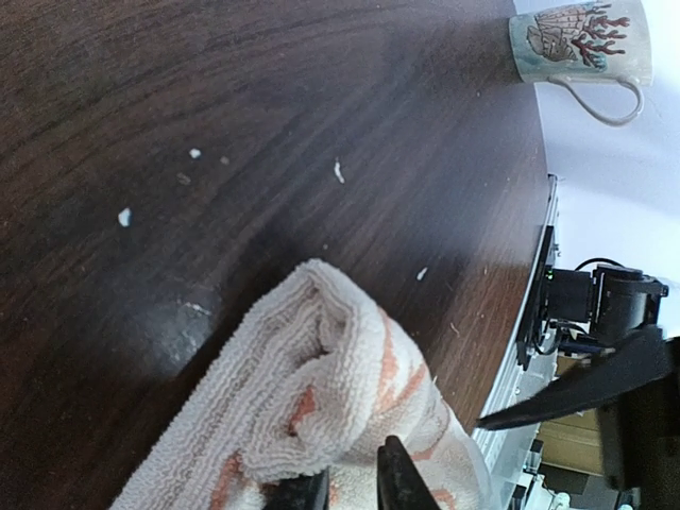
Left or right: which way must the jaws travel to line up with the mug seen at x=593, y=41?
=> right
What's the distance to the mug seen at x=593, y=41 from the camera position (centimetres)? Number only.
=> 22.8
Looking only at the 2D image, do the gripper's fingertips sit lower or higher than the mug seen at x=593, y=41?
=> lower
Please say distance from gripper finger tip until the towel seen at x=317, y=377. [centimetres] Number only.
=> 3.3
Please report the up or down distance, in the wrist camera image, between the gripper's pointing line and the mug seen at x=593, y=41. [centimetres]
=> up 17.7
